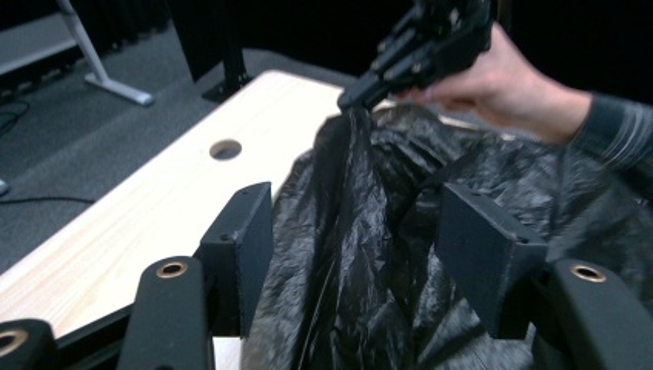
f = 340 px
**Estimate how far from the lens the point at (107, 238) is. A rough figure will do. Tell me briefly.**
The camera is 0.41 m from the point at (107, 238).

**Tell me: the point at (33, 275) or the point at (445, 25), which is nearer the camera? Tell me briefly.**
That would be the point at (445, 25).

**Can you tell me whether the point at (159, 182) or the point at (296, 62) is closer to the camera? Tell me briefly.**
That would be the point at (159, 182).

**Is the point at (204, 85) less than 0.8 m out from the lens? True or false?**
false

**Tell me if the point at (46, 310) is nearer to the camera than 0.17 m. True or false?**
false

